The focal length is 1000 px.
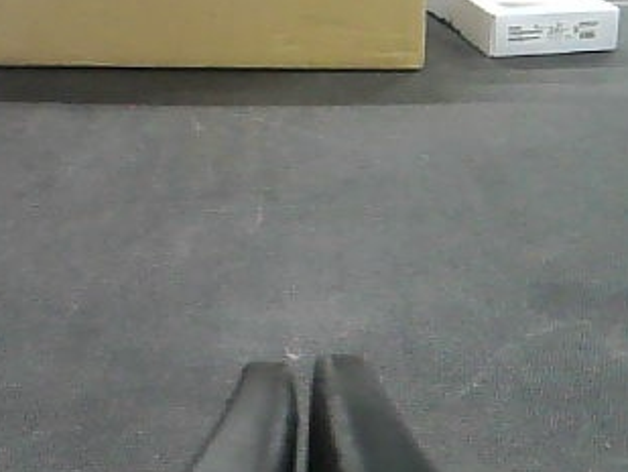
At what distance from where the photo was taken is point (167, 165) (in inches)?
28.94

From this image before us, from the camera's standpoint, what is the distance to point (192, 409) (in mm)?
447

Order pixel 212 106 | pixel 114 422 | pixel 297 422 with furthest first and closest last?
pixel 212 106
pixel 114 422
pixel 297 422

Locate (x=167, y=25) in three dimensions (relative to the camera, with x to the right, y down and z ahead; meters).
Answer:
(-0.142, -0.204, 0.963)

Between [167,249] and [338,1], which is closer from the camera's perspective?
[167,249]

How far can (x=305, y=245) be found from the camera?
0.606 metres

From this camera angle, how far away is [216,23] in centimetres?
96.1

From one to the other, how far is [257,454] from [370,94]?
0.827 m

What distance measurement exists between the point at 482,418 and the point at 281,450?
1.173 ft

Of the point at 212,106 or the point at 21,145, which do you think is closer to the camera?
the point at 21,145

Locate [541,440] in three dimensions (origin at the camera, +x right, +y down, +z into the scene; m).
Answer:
(0.095, 0.085, 0.427)

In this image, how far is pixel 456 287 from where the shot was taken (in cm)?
55.3

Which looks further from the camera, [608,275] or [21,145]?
[21,145]

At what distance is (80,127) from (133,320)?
340 mm

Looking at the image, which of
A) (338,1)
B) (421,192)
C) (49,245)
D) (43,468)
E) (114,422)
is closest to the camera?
(43,468)

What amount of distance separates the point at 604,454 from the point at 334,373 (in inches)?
13.18

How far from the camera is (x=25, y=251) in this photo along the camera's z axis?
1.972 ft

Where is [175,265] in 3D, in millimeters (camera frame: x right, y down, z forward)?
(-80, 17, 579)

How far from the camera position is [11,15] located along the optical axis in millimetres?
961

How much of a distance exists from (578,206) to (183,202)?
0.260m

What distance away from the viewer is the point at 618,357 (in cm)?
48.5

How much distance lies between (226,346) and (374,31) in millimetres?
540

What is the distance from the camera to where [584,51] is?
1041 millimetres
